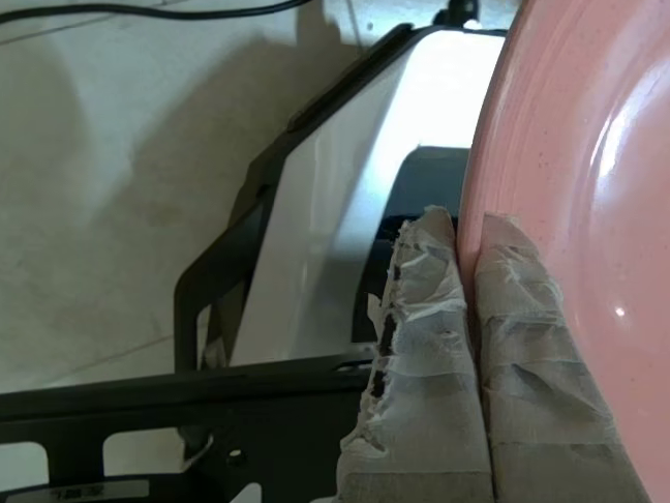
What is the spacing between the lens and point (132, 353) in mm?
747

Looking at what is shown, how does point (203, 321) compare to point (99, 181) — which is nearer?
point (203, 321)

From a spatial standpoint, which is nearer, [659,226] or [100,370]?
[659,226]

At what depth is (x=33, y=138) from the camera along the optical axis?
677mm

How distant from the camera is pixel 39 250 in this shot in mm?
701

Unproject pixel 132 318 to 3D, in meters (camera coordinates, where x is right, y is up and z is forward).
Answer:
(-0.212, -0.072, 0.738)

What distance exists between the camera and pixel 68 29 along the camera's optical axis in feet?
2.170

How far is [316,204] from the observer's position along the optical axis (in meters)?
0.517

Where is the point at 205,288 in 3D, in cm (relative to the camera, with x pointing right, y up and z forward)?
(-9.8, -2.9, 53.0)

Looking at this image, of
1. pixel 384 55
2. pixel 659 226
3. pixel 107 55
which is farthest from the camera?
pixel 107 55

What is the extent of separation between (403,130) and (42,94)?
0.366 m

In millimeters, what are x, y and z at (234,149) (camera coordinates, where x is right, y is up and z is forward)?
(-103, 106, 723)

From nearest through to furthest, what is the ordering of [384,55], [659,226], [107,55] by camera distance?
[659,226] < [384,55] < [107,55]

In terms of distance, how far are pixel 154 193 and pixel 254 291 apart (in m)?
0.233

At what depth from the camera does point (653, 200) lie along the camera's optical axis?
0.160 m

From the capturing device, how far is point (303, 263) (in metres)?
0.525

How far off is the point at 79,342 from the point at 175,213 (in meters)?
0.168

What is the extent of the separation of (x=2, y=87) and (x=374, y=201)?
381 mm

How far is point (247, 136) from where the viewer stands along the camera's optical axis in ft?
2.369

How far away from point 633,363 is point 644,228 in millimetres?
36

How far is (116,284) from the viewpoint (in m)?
0.726

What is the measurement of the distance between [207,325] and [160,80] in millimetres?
269

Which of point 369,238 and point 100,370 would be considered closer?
point 369,238
